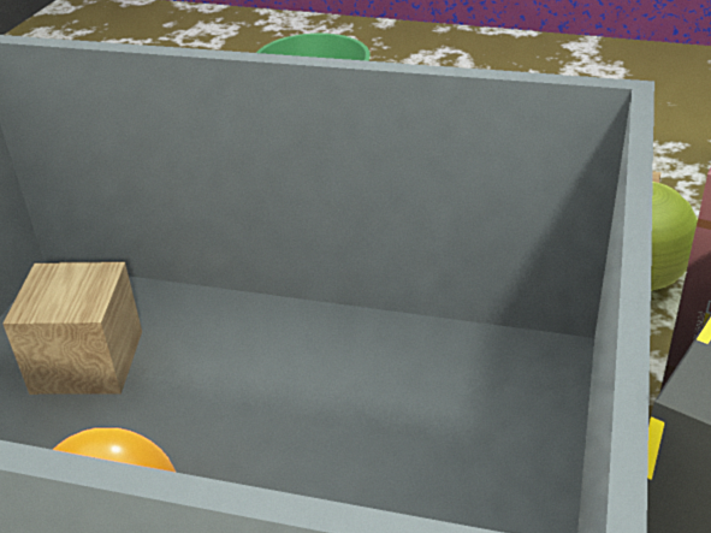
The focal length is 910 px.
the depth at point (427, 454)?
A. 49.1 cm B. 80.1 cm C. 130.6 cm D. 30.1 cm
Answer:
A.
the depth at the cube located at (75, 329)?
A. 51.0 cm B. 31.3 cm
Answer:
A.
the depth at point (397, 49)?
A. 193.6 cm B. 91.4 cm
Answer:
B.
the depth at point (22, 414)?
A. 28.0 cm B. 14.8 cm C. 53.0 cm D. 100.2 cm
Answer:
C.
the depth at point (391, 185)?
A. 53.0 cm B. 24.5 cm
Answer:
A.
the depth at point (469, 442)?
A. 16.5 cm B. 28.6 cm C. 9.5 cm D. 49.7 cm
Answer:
D.
